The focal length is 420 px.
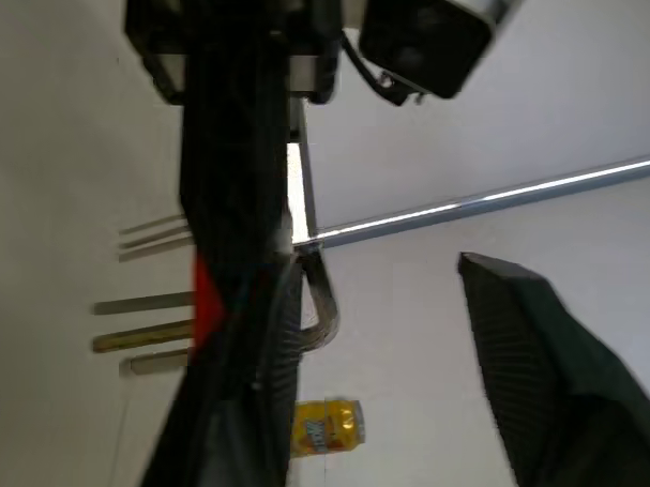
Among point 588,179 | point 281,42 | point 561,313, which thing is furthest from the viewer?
point 588,179

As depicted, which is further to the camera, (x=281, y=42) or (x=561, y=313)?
(x=281, y=42)

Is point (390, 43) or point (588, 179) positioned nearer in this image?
point (390, 43)

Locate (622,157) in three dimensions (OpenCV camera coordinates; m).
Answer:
(0.644, -0.186, 0.921)

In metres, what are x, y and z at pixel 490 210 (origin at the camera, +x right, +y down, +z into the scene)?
(0.366, -0.073, 0.941)

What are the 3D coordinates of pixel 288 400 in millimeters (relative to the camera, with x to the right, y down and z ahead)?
(-7, 29, 77)

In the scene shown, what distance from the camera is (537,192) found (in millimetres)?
923

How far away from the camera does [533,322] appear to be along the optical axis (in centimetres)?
6.8

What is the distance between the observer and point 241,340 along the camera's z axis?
0.066 meters

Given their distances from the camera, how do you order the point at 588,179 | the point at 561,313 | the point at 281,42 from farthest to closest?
the point at 588,179 → the point at 281,42 → the point at 561,313

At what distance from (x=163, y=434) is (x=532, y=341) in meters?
0.057

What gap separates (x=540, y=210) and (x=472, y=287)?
93.1cm

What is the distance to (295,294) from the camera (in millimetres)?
86

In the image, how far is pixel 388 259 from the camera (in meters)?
0.905

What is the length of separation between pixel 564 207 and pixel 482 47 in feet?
2.984

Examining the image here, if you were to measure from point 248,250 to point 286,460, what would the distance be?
44 millimetres

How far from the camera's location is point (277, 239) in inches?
3.94

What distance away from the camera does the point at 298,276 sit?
0.087 metres

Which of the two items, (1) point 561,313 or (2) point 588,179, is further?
(2) point 588,179

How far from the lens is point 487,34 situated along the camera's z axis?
12.6cm

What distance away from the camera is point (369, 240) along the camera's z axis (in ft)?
3.083

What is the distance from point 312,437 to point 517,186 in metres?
0.720
